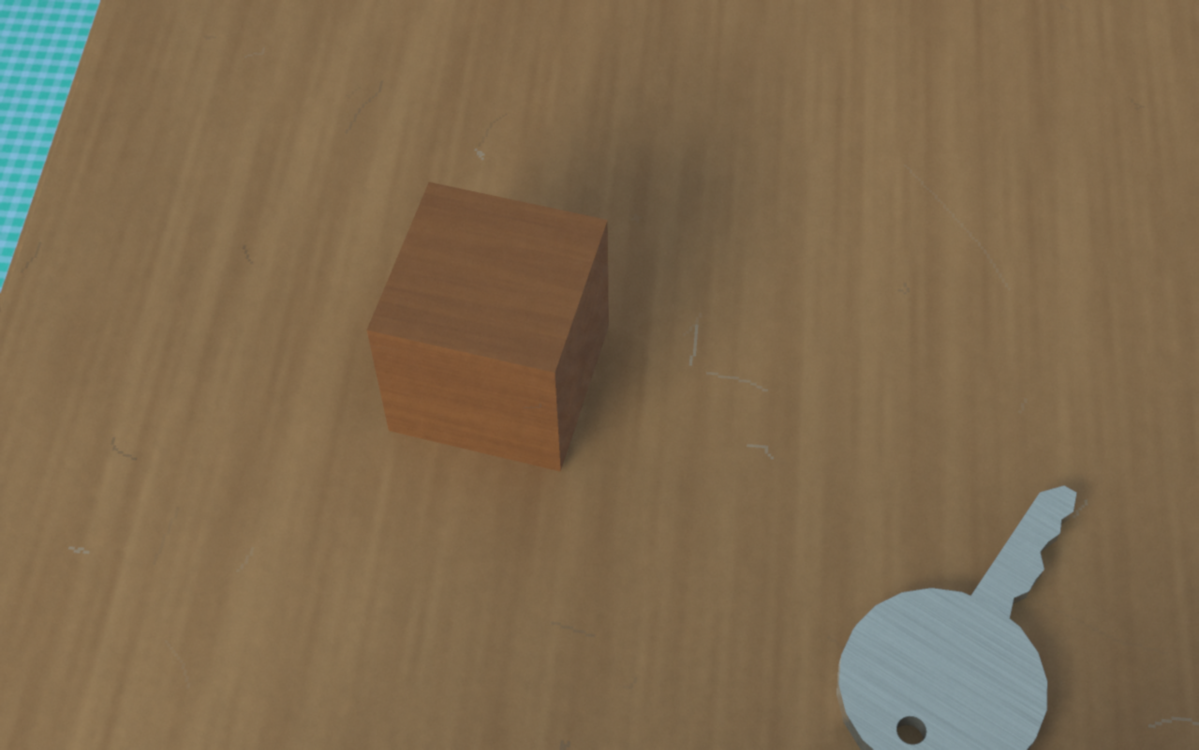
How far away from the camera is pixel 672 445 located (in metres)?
0.260

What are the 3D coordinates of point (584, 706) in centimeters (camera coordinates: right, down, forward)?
(-0.2, 4.5, 23.8)

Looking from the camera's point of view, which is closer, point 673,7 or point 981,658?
point 981,658

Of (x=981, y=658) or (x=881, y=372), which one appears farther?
(x=881, y=372)

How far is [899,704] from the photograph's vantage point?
0.234m

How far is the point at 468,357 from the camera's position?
0.238 metres

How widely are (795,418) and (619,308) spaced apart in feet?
0.108

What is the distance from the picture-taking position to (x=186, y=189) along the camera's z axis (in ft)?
0.941

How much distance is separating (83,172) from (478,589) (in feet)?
0.333

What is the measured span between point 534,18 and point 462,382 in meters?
0.089

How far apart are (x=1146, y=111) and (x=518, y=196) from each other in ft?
0.347

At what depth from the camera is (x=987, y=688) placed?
23.5 centimetres

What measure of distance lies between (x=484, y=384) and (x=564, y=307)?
0.051ft

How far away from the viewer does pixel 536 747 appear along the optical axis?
0.235 metres

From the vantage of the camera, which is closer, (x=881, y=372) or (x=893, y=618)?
(x=893, y=618)

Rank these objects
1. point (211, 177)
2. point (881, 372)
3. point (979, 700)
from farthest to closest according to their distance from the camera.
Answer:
point (211, 177)
point (881, 372)
point (979, 700)

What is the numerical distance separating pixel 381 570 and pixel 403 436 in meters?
0.022

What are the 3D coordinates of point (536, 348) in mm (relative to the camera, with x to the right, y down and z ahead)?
(-9, -4, 237)

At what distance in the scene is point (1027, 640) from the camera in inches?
9.41

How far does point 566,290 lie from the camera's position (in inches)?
9.55

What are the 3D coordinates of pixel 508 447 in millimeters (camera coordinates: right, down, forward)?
(-13, 11, 256)

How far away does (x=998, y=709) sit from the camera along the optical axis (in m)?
0.234

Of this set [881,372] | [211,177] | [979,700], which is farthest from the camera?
[211,177]
